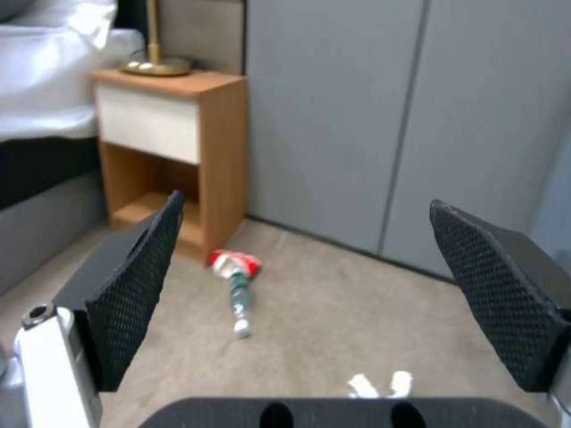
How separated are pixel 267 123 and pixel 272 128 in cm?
2.2

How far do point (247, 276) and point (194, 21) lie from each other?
2.416 ft

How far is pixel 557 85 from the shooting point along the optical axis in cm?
76.5

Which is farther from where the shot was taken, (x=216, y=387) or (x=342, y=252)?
(x=342, y=252)

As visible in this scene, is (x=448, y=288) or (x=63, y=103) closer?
(x=63, y=103)

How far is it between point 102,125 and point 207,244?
0.442m

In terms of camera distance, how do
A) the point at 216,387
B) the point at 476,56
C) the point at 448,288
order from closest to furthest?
the point at 216,387
the point at 476,56
the point at 448,288

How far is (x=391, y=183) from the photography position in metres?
0.997

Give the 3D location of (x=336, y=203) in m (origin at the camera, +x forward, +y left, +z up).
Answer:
(1.087, -0.187, 0.036)

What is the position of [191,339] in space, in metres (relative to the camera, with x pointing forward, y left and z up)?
(0.753, 0.247, -0.239)

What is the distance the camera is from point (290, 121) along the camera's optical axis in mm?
1055

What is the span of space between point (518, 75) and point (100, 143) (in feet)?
4.171

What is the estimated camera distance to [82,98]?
2.908ft

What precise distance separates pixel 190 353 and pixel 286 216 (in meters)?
0.576

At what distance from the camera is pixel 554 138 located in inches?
31.41

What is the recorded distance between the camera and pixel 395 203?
1.010m

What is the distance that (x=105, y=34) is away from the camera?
92.7 centimetres

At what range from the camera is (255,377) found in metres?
0.688

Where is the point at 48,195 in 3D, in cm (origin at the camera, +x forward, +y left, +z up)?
(89.8, 74.5, 5.1)

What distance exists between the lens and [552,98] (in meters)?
0.775

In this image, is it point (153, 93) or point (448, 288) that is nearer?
point (153, 93)

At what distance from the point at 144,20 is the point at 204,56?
0.273 meters

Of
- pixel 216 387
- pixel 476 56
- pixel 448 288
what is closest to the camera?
pixel 216 387
